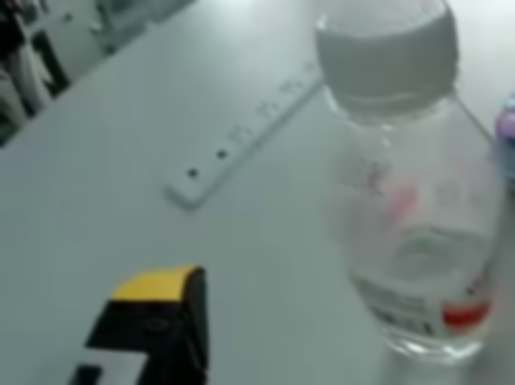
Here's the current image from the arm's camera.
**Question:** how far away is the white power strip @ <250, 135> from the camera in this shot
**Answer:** 386 millimetres

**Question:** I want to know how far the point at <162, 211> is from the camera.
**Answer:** 354 millimetres

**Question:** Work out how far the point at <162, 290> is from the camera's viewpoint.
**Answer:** 108 millimetres

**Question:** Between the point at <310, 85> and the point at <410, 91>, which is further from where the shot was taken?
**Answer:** the point at <310, 85>

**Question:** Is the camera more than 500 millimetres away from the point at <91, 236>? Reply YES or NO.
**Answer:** NO

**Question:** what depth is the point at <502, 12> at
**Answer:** 385 millimetres

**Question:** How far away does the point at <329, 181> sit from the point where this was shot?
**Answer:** 300 millimetres

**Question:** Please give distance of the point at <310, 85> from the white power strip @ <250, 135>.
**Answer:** 91 millimetres

